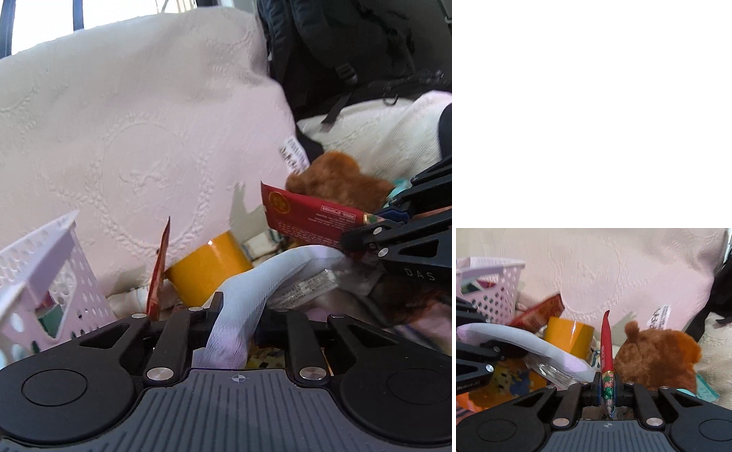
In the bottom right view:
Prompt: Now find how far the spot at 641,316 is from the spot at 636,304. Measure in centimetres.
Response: About 2.7 centimetres apart.

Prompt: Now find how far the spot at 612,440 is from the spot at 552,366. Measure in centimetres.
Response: About 12.9 centimetres apart.

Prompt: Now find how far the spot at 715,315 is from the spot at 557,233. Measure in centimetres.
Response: About 45.8 centimetres apart.

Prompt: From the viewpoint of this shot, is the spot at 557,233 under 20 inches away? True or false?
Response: true

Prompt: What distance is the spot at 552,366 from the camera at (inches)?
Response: Roughly 6.5 inches.

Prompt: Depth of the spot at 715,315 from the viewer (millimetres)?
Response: It's about 314 millimetres away.

